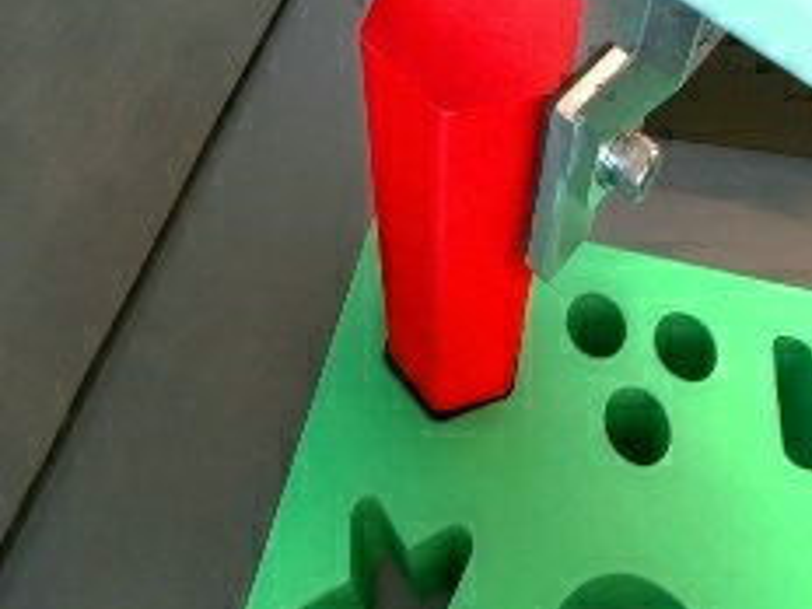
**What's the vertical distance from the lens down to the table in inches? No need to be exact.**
It's 9 inches up.

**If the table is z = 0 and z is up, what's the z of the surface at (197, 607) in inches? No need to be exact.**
Its height is 0 inches.

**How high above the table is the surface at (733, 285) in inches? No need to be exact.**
Its height is 2 inches.

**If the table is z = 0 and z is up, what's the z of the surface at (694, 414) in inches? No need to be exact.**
Its height is 2 inches.

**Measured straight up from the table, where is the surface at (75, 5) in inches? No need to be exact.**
It's 3 inches up.

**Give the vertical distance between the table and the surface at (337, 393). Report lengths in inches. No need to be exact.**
It's 2 inches up.

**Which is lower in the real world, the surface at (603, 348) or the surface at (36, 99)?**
The surface at (603, 348) is lower.

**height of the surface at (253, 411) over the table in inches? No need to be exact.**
It's 0 inches up.

